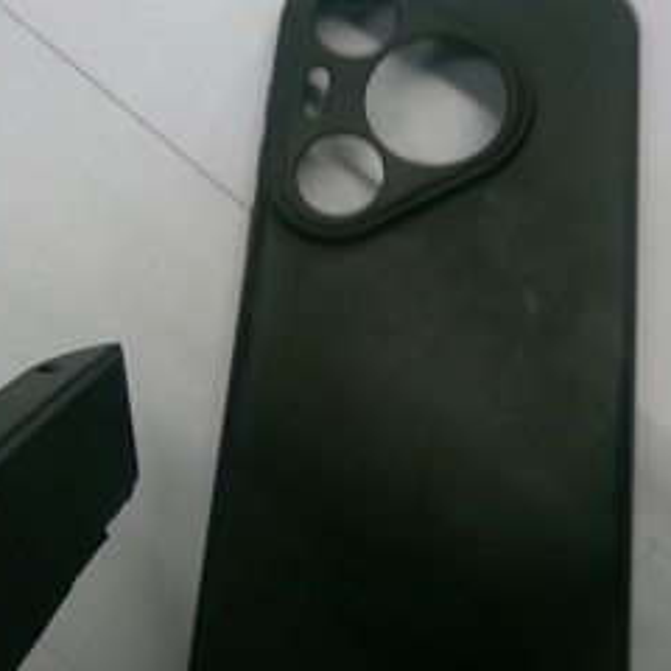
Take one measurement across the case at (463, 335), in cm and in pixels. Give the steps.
Physical span: about 7.9 cm
Edges: (238, 333), (632, 338)
Apparent span = sqrt((632 - 238)^2 + (338 - 333)^2) = 394 px
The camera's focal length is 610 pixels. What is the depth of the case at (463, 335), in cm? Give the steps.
Distance = focal length * physical span / apparent span = 610 * 7.9 / 394 = 12.2 cm
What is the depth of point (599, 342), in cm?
11.9
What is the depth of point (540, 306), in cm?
12.1
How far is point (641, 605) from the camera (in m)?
0.12
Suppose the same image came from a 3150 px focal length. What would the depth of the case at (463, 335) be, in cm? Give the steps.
Distance = focal length * physical span / apparent span = 3150 * 7.9 / 394 = 63.2 cm
